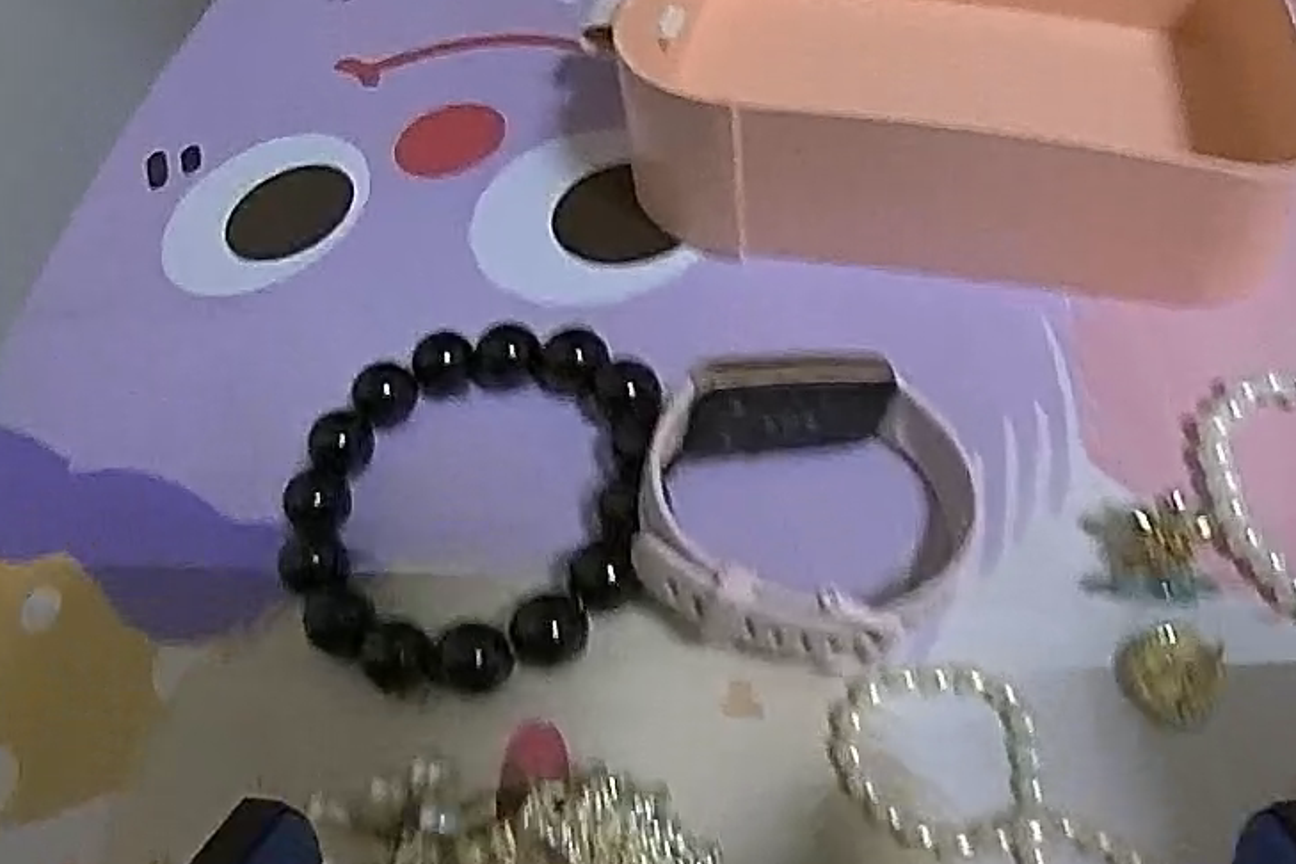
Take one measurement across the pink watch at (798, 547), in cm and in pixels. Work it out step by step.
True size ≈ 6.1 cm
Opposite edges: (771, 659), (845, 355)
Size in pixels = √((845 - 771)² + (659 - 355)²) = 313 px
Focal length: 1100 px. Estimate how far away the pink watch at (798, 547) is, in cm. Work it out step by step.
Depth = focal length × true size / size in pixels = 1100 × 6.1 / 313 = 21.4 cm
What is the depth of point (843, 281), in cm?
26.2
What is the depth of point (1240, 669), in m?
0.206
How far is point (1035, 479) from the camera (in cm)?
23.1
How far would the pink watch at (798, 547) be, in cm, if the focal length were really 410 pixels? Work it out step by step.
Depth = focal length × true size / size in pixels = 410 × 6.1 / 313 = 8.0 cm
